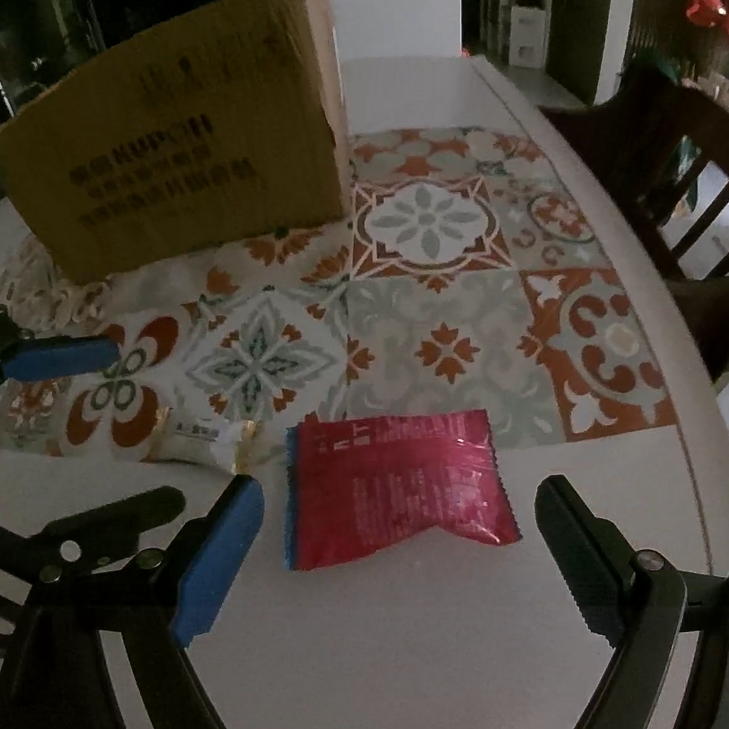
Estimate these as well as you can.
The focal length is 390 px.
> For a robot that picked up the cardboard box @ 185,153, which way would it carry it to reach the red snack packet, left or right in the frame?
right
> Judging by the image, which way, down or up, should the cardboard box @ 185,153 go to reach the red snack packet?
down
